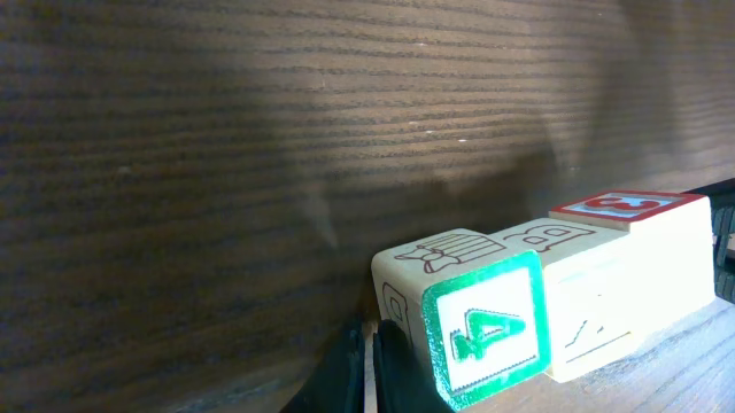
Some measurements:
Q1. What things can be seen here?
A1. Toy blocks, a dark wood-grain surface, and dark gripper parts

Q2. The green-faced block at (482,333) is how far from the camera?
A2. 3.0 inches

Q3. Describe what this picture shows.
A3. A row of pale toy blocks with printed markings sits on a dark wood-grain surface, with dark gripper parts at the edges of the view.

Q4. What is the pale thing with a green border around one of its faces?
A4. It is a toy block with a green character on that face.

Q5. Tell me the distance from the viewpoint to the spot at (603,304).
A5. 3.7 inches

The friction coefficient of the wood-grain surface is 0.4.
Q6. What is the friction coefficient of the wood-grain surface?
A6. 0.4

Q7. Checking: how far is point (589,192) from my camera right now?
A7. 6.0 inches

